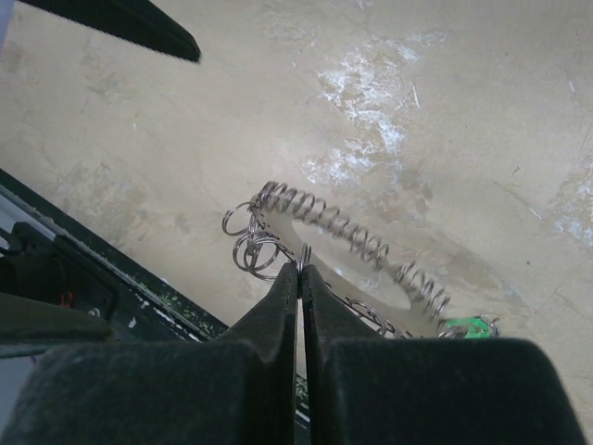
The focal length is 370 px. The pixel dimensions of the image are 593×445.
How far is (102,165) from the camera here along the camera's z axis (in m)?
0.449

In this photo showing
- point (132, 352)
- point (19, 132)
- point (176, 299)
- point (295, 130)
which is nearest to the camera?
point (132, 352)

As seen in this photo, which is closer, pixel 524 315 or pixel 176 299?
pixel 524 315

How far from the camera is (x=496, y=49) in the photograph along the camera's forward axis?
0.963 ft

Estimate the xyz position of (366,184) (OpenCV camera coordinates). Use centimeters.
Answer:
(5.8, -3.9, 33.1)

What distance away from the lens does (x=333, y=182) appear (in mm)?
343

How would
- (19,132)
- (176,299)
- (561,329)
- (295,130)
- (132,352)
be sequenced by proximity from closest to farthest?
(132,352)
(561,329)
(295,130)
(176,299)
(19,132)

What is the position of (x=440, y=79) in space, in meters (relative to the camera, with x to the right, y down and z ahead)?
(0.118, -0.127, 0.309)

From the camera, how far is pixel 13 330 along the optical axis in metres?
0.092

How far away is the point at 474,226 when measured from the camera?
29.9 cm

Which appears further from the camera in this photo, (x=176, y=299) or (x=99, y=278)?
(x=99, y=278)

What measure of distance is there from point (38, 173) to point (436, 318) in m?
0.531

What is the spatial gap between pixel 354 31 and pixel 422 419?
367 mm

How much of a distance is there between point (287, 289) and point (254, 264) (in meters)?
0.271

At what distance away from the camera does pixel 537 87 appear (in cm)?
28.3

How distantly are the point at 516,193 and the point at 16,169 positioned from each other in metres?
0.619

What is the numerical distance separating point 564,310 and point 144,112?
1.511ft

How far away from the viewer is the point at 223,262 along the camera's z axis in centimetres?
38.5

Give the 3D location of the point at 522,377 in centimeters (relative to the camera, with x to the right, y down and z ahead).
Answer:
(1.9, 1.3, 3.1)

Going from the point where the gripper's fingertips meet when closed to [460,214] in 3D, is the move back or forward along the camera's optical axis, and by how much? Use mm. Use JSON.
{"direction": "forward", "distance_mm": 153}

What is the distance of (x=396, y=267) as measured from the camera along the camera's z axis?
1.053ft

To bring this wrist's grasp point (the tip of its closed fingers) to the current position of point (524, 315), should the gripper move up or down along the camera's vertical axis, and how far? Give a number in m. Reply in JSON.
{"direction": "down", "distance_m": 0.054}

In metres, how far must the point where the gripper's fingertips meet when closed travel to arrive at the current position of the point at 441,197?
0.203

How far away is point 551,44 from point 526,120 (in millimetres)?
60

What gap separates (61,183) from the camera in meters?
0.474

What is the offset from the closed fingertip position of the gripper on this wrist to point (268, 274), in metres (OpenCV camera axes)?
(-0.034, 0.032, 0.219)

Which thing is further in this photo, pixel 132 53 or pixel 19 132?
pixel 19 132
